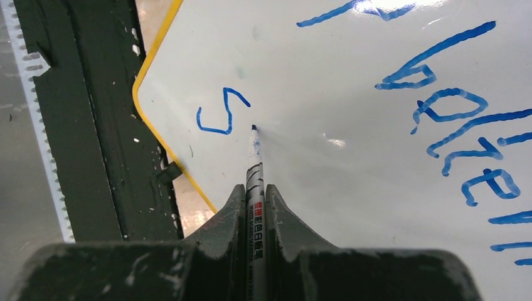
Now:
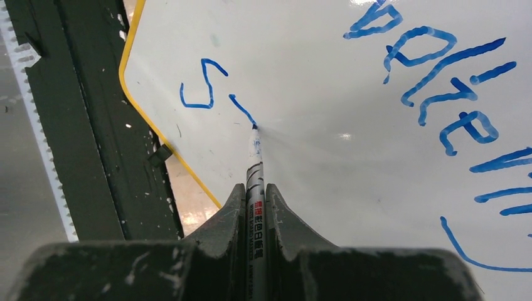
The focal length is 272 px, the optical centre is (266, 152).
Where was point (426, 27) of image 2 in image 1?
[459, 89]
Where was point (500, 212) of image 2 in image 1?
[515, 262]
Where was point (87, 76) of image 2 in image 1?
[97, 88]
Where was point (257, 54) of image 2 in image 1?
[283, 91]
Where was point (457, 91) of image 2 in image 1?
[483, 149]
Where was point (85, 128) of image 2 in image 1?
[92, 141]
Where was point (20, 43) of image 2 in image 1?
[29, 52]
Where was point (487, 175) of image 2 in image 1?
[505, 227]
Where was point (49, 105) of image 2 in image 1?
[55, 115]
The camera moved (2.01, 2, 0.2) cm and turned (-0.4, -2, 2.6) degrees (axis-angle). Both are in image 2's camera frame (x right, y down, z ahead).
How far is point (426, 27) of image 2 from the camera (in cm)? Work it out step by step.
Same point in image 1: (459, 89)
Lens distortion: small
Without the rotation = (459, 89) rotated by (0.4, 2, -2.6) degrees = (471, 76)
Shift in y = 76 - 27 = 49 px
Pixels from centre = 76 - 152 = -76 px
Depth = (focal length · move down - pixels from centre · move ahead) / shift = (272 · 2 - (-76) · 0.2) / 49 = (544 - (-15.2)) / 49 = 559.2 / 49 = 11.4 cm
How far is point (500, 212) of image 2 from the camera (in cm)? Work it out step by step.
Same point in image 1: (515, 262)
Lens distortion: small
Without the rotation = (515, 262) rotated by (0.4, 2, -2.6) degrees = (537, 252)
Shift in y = 252 - 212 = 40 px
Pixels from centre = 252 - 152 = 100 px
Depth = (focal length · move down - pixels from centre · move ahead) / shift = (272 · 2 - 100 · 0.2) / 40 = (544 - 20) / 40 = 524 / 40 = 13.1 cm
